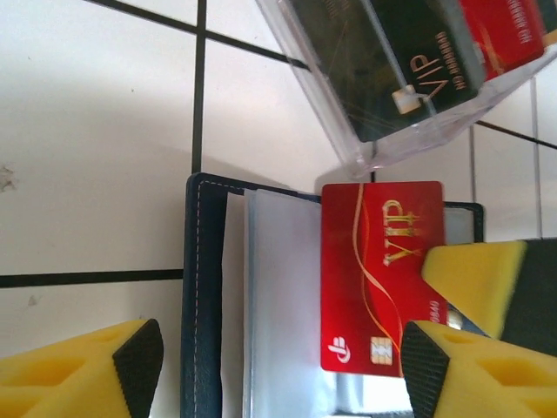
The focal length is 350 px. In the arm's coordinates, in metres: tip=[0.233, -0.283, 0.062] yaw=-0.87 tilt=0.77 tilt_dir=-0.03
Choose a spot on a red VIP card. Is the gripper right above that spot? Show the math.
Red VIP card: at (379, 226)
Spot straight below the gripper: (211, 306)
Offset right in the image ≈ 0.069 m
Offset up in the image ≈ 0.032 m
Image right, in the arm's axes = (cos(yaw), sin(yaw)) = (cos(-0.87), sin(-0.87)) = (0.645, -0.764)
Image up, in the arm's axes = (-sin(yaw), cos(yaw)) = (0.764, 0.645)
Move = offset right * image right + offset up * image up = 0.069 * (0.645, -0.764) + 0.032 * (0.764, 0.645) = (0.069, -0.032) m
New position = tip + move = (0.233, -0.283) + (0.069, -0.032) = (0.302, -0.315) m
Length of the move = sqrt(0.069^2 + (-0.032)^2) = 0.076 m
Lined up (within 0.02 m)? 0.076 >= 0.02, so no
